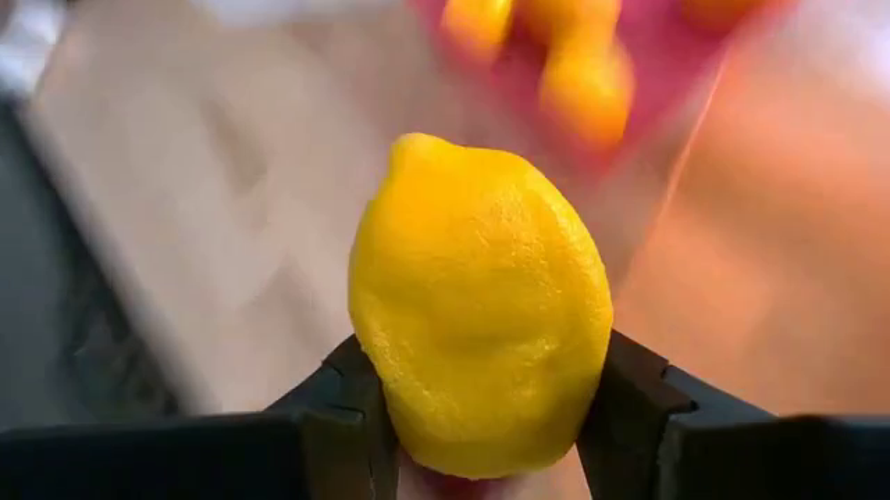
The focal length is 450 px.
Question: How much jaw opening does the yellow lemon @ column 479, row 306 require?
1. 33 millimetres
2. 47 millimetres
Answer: 2

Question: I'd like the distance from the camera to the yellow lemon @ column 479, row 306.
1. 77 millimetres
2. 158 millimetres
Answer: 1

